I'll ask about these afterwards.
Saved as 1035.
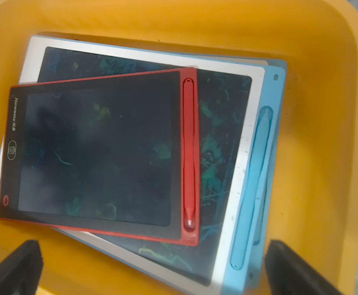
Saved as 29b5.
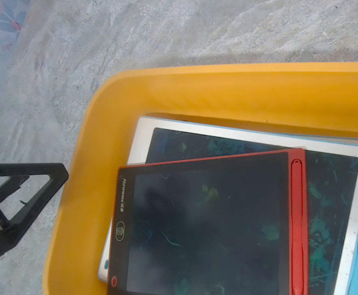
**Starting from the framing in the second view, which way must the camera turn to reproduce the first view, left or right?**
Right.

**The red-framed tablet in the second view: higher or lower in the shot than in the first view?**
Lower.

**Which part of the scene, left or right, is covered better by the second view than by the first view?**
Left.

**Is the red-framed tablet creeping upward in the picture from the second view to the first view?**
Yes.

